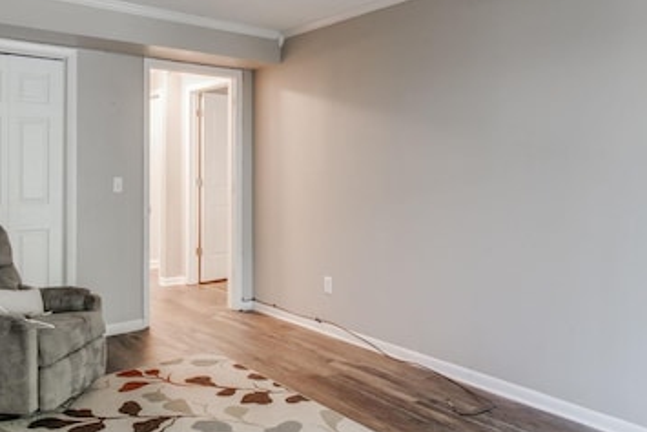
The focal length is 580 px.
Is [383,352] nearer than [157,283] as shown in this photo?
Yes

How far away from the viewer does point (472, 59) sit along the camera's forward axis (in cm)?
349

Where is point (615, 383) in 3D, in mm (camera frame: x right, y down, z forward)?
(1378, 795, 3003)

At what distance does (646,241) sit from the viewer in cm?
288

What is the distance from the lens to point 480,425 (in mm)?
3023

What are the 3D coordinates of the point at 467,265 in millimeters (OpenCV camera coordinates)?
(840, 285, 3594)

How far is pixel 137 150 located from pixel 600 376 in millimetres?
3323

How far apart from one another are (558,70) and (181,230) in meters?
4.41

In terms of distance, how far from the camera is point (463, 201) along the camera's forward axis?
11.8ft

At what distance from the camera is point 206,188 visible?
20.4 ft

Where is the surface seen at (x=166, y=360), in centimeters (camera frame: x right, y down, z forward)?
(-103, 93, 373)

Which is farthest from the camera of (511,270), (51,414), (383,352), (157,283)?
(157,283)

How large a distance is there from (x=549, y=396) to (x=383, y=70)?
2221 mm

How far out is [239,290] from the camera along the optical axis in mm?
5147

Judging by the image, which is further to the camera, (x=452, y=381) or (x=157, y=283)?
(x=157, y=283)

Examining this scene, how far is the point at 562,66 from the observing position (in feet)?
10.2

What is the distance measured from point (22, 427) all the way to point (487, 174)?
2784 mm

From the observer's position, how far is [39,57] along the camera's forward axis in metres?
3.83

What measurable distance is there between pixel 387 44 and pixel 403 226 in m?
1.24

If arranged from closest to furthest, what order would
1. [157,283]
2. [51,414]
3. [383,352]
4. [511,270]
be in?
[51,414], [511,270], [383,352], [157,283]

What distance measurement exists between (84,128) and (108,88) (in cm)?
36

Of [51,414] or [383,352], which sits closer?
[51,414]

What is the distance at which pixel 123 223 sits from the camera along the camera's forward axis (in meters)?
4.31
